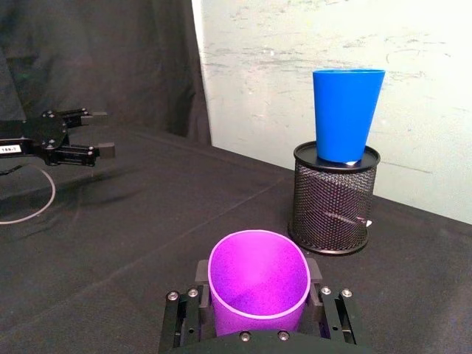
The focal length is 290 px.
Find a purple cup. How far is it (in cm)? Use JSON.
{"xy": [258, 268], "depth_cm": 17.0}
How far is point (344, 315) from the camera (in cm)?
13.2
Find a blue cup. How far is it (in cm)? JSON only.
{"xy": [346, 94], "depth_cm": 24.7}
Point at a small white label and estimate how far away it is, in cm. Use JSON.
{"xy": [15, 147], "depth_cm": 33.6}
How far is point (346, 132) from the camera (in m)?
0.264
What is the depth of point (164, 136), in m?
0.740
